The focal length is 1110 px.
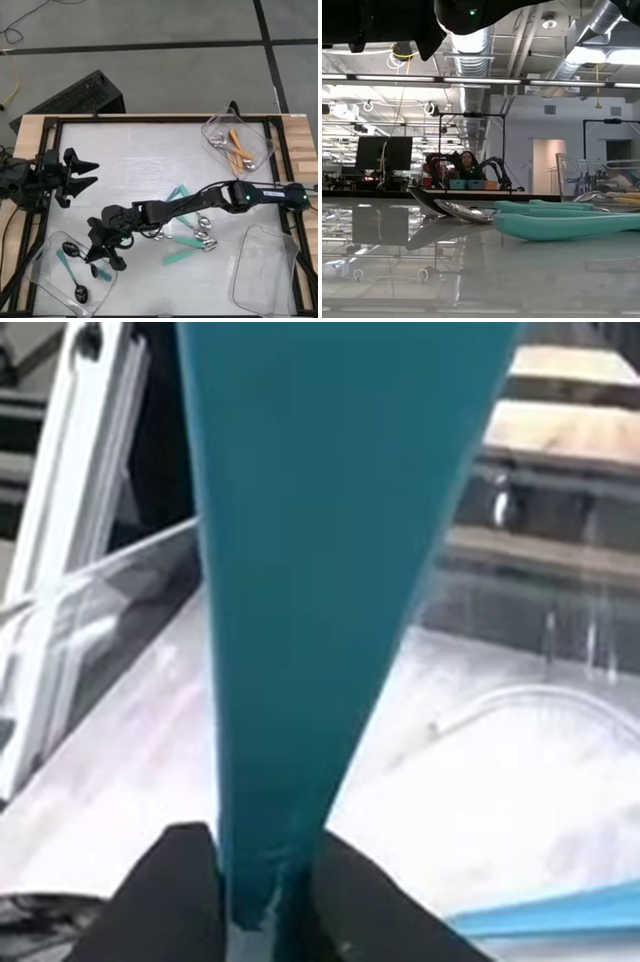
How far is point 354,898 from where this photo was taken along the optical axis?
0.287ft

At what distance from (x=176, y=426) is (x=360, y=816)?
0.131 metres

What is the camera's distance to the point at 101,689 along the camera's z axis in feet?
1.108

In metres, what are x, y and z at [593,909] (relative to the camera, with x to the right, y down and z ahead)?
(0.059, 0.059, 0.254)

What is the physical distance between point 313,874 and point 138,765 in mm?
228

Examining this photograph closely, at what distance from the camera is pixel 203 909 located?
85 mm

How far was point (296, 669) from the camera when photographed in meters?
0.077

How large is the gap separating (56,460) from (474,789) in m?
0.150

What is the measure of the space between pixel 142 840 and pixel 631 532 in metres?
0.149

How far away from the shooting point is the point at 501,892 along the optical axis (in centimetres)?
26.6

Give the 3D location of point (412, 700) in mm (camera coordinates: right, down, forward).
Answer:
(25, 17, 322)

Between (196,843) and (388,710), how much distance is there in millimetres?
222

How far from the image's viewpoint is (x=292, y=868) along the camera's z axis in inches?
3.64

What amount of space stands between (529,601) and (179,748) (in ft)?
0.357

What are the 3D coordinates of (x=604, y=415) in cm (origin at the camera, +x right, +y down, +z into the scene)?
(6.4, -5.2, 27.3)

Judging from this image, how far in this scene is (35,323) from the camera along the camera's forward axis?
2.490 meters

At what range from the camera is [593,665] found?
1.050 ft

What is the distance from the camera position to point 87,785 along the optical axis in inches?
12.19
